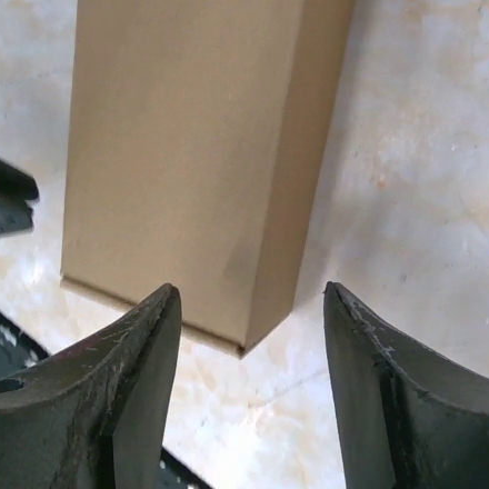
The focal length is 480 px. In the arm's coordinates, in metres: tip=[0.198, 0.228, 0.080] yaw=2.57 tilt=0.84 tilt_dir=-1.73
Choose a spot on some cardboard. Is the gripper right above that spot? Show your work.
Cardboard: at (210, 45)
Spot straight below the gripper: (318, 255)
Offset right in the image ≈ -0.021 m
Offset up in the image ≈ 0.079 m
Image right, in the arm's axes = (cos(yaw), sin(yaw)) = (cos(2.57), sin(2.57)) = (-0.841, 0.541)
Image up, in the arm's axes = (-sin(yaw), cos(yaw)) = (-0.541, -0.841)
Move = offset right × image right + offset up × image up = -0.021 × (-0.841, 0.541) + 0.079 × (-0.541, -0.841) = (-0.025, -0.078) m
New position = tip + move = (0.198, 0.228) + (-0.025, -0.078) = (0.173, 0.150) m
Distance to move = √((-0.025)² + (-0.078)²) = 0.082 m
Lined up (within 0.02 m)? 0.082 ≥ 0.02, so no
